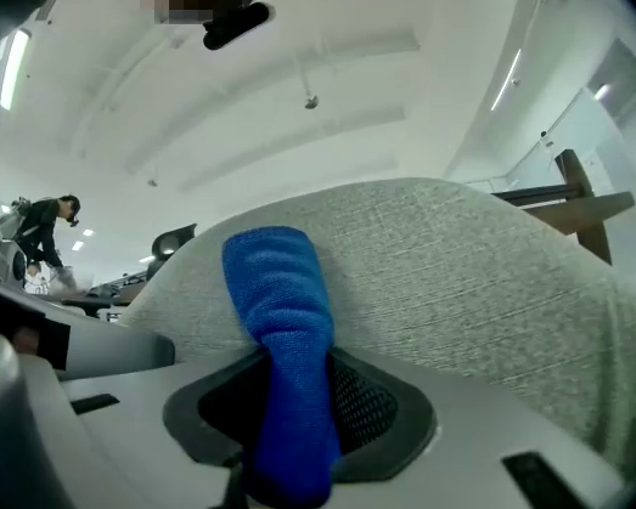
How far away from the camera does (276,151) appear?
336.8 centimetres

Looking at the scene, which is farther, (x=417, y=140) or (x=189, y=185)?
(x=189, y=185)

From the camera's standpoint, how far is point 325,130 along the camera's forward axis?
3.088 m

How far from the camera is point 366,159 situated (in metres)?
3.910

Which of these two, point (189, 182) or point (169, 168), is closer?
point (169, 168)

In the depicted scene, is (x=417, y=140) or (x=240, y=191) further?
(x=240, y=191)

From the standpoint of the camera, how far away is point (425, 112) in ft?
7.478

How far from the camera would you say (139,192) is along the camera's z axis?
2.986m

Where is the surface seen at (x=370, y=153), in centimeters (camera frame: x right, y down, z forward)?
(118.4, -221.3, 373.6)

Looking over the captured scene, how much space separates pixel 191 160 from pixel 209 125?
986 millimetres

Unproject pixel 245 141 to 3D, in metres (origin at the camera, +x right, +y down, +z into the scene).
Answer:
(-1.324, -2.136, 2.956)

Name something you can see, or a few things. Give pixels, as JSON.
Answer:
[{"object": "blue cloth", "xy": [277, 299]}]

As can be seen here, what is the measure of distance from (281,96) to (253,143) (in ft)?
3.604

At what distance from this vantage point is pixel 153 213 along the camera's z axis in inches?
148.21

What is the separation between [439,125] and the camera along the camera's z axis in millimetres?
2102

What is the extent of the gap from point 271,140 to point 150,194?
3181 mm

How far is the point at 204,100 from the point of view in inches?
75.96

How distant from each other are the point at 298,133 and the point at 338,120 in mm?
768
